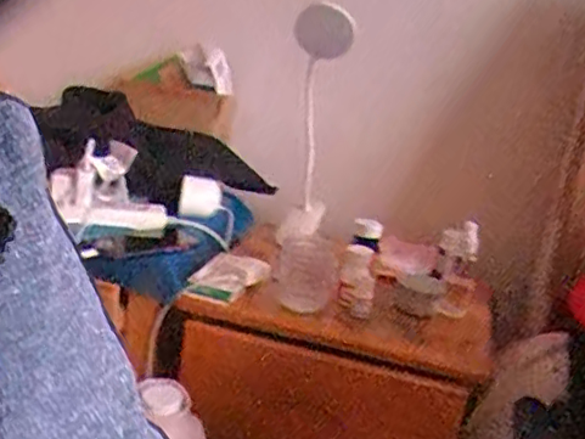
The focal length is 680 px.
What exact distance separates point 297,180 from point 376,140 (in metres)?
0.17

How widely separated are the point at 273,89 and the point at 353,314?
0.50 meters

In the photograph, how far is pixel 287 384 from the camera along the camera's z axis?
0.89 m

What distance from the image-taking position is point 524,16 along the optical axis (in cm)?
70.5

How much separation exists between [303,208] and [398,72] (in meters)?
0.30

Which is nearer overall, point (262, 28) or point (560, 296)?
point (560, 296)

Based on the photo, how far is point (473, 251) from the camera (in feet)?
3.30

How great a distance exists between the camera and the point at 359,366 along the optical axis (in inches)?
33.65

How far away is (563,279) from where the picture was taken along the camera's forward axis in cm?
87.4

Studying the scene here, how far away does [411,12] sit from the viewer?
0.96m

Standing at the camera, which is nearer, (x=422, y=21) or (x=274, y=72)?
(x=422, y=21)

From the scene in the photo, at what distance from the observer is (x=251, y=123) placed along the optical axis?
1.31 meters

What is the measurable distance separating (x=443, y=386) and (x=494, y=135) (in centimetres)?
32.4

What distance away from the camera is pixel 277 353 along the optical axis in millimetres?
887

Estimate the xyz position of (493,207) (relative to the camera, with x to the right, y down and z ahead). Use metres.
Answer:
(0.276, -0.017, 0.944)

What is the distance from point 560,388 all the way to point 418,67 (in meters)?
0.47

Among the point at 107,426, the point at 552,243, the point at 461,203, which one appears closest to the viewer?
the point at 107,426

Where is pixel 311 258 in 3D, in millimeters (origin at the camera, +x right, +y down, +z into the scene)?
(29, 59, 1028)

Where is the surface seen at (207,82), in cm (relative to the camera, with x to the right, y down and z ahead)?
(-15.9, -25.6, 126.4)

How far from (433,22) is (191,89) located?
517mm

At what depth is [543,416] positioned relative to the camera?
2.669ft

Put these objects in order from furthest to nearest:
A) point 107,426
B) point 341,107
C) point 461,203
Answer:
point 341,107
point 461,203
point 107,426

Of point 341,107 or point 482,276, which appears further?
point 341,107
